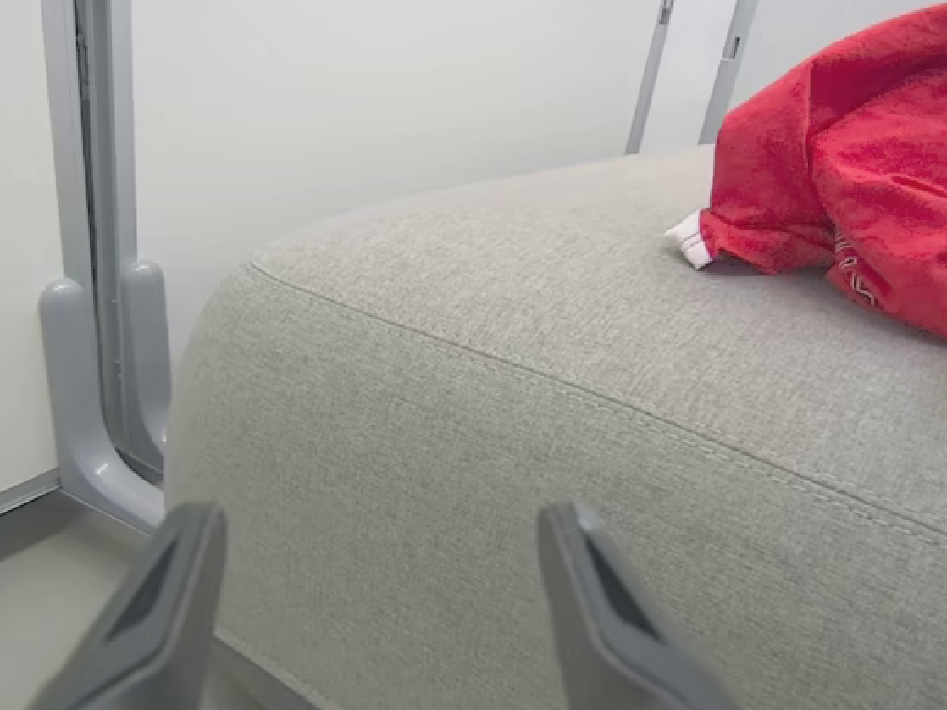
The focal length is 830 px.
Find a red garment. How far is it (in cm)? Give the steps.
Position in the image: (869, 171)
Endpoints: (852, 299), (946, 2)
Size in the image = √((946 - 852)² + (299 - 2)²) = 312 px
True size ≈ 12.7 cm
Distance from the camera = focal length · true size / size in the image = 830 · 12.7 / 312 = 33.8 cm
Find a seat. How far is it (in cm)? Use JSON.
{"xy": [849, 593], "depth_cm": 27.1}
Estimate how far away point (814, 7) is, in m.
1.265
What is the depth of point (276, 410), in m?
0.405
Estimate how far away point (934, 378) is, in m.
0.312
